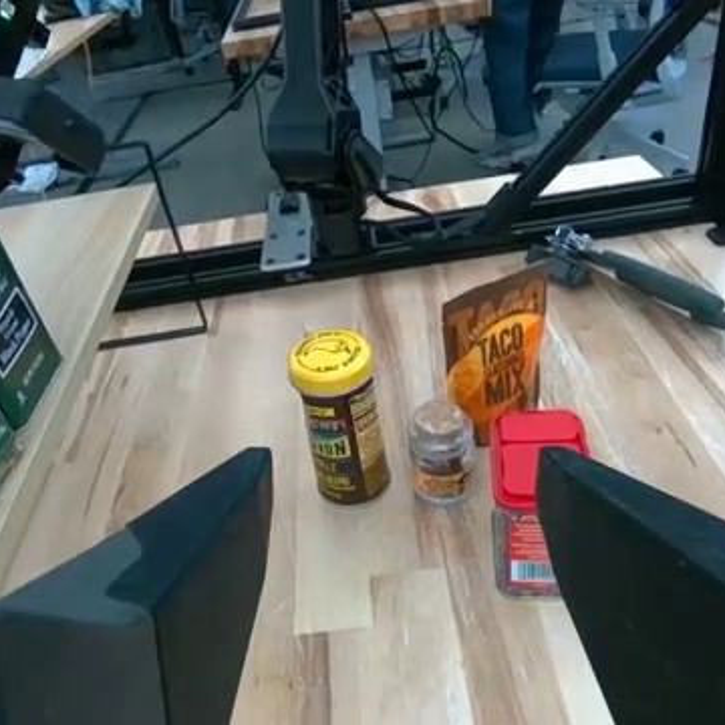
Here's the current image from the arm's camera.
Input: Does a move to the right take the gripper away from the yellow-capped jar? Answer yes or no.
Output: Yes.
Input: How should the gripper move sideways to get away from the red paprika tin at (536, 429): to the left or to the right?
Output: Left.
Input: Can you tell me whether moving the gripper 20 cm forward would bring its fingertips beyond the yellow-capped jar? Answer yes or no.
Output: No.
